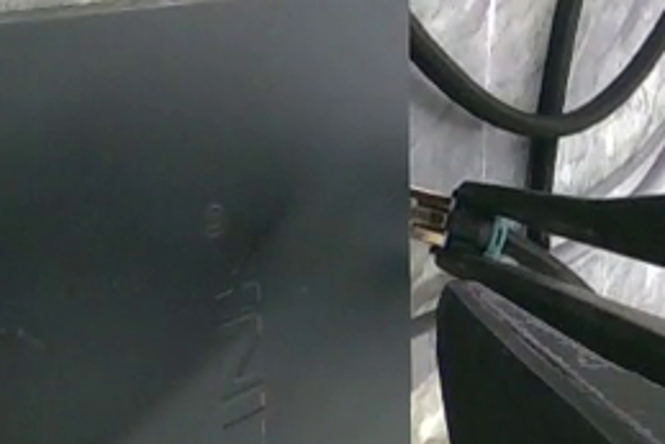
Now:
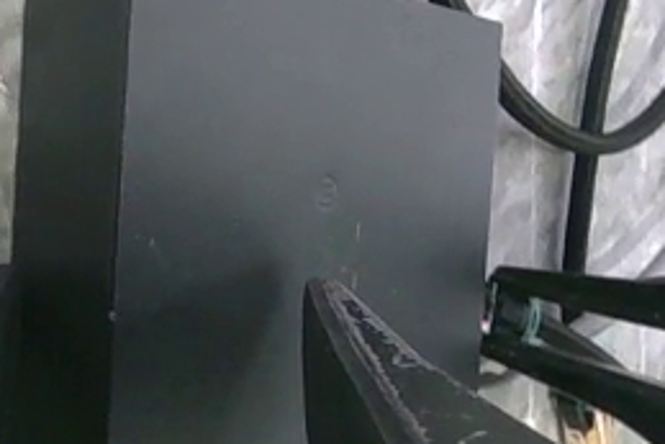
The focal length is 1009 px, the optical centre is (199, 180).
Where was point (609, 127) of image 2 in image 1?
[568, 109]
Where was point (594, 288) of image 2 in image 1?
moved
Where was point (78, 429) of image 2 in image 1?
moved
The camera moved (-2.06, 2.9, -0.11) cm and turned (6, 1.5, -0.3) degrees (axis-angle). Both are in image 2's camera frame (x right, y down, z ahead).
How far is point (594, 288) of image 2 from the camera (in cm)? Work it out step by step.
In image 1: it moved, so can't triangulate
Estimated depth ~ 21.0 cm
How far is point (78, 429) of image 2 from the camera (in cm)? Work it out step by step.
In image 1: it moved, so can't triangulate
Estimated depth ~ 14.1 cm
